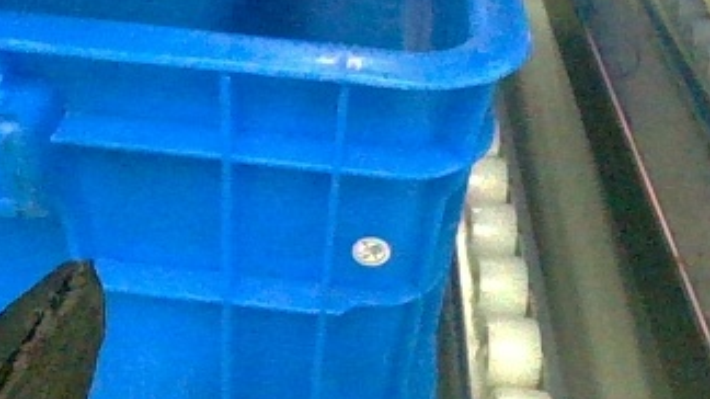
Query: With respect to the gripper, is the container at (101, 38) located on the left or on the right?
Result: I'd say left.
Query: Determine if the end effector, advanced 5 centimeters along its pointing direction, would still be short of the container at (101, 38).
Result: yes
